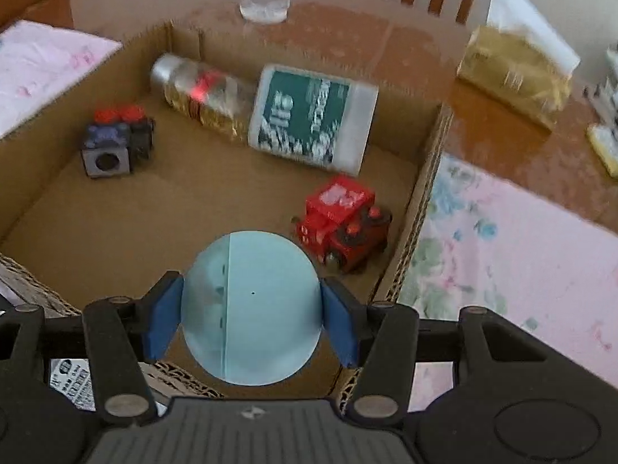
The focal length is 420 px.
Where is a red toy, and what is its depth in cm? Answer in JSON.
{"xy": [343, 228], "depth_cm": 24.2}
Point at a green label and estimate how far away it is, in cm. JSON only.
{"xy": [302, 113], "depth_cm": 28.5}
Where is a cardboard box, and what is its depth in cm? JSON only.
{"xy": [63, 238], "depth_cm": 26.6}
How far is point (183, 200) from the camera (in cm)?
28.7
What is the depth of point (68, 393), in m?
0.203
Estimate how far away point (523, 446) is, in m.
0.041
